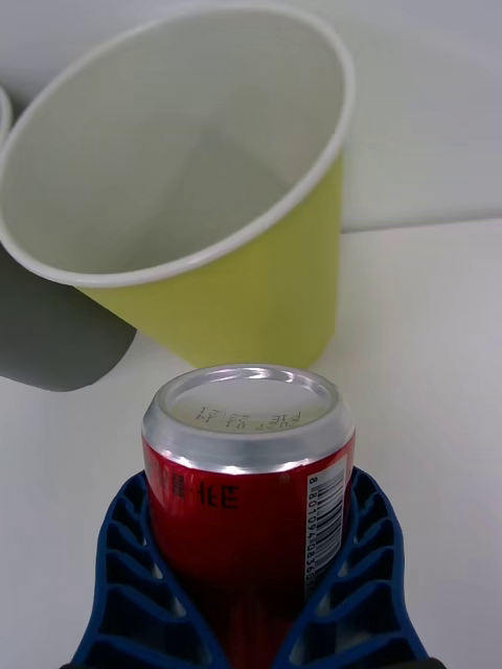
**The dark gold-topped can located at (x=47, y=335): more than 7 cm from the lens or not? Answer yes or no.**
I can't spot any dark gold-topped can.

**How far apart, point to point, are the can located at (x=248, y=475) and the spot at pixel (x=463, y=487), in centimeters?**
28.0 cm.

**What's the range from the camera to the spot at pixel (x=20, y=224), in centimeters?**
25.7 cm.

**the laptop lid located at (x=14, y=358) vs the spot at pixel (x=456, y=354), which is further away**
I can't see the laptop lid here.

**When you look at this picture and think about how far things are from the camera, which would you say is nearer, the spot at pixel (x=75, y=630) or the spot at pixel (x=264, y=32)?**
The spot at pixel (x=264, y=32).

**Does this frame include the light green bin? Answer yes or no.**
Yes.

